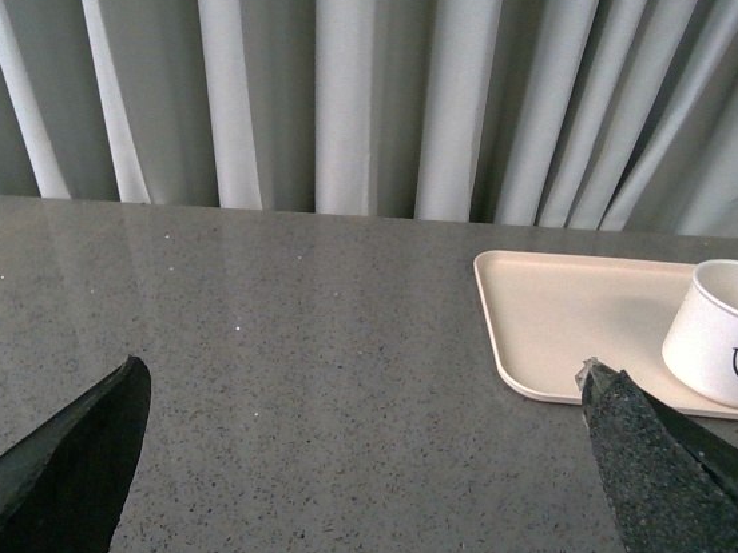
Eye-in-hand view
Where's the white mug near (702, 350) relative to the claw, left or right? right
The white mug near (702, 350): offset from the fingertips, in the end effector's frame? right 28.4 cm, down 18.4 cm, forward 23.4 cm
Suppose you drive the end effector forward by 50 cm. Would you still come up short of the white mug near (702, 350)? nope
